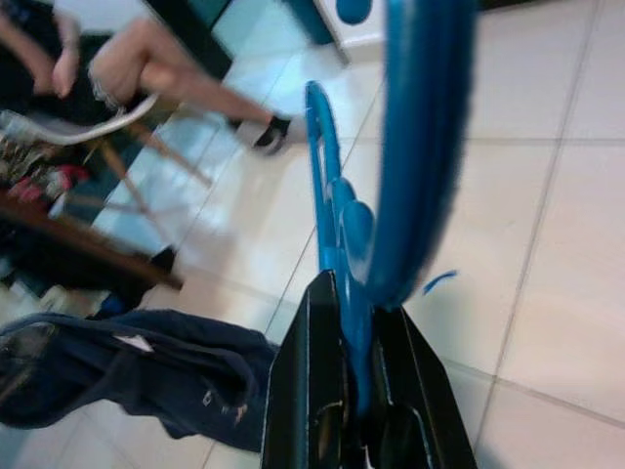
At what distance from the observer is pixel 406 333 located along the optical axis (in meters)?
0.073

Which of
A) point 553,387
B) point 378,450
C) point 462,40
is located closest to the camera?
point 462,40

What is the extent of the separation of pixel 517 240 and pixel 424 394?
34.37 inches

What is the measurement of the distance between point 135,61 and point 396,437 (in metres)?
1.345

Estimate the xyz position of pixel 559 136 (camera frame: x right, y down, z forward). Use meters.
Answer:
(0.552, -0.209, 0.882)

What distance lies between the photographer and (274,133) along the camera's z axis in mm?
1422

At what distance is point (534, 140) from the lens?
912 mm

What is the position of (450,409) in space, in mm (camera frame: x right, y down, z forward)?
(23, 29, 65)

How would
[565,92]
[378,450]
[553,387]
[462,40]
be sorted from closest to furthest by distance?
[462,40]
[378,450]
[553,387]
[565,92]

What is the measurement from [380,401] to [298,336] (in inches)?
0.70

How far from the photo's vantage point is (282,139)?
4.704 feet

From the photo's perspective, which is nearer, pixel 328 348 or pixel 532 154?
pixel 328 348

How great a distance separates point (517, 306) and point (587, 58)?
613mm

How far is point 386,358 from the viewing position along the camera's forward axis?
0.225 feet

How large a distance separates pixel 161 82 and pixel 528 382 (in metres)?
1.200

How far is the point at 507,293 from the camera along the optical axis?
31.54 inches

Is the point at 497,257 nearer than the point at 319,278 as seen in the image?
No

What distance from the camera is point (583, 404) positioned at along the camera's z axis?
2.167ft

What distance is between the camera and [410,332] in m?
0.074

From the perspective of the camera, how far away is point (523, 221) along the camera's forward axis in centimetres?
84.5

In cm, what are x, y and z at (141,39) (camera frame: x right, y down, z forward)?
(-46.7, -53.9, 113.8)

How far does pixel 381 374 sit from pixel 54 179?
1.439 meters

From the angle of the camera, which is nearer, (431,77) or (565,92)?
(431,77)
